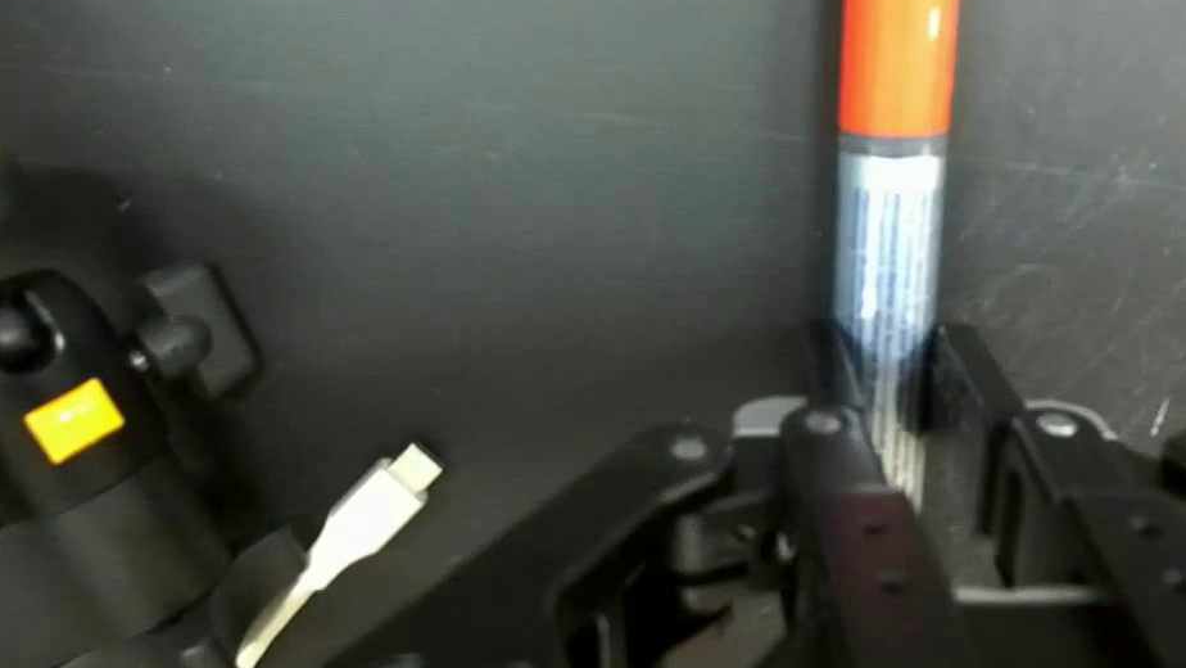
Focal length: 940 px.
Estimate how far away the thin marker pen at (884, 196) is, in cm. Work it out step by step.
Actual size ≈ 1.8 cm
Opposite edges: (837, 193), (943, 200)
Size in pixels = √((943 − 837)² + (200 − 193)²) = 106 px
Depth = focal length × actual size ÷ size in pixels = 940 × 1.8 ÷ 106 = 16.0 cm
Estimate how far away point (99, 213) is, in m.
0.164
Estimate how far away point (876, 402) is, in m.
0.168
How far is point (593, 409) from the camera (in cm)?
18.2
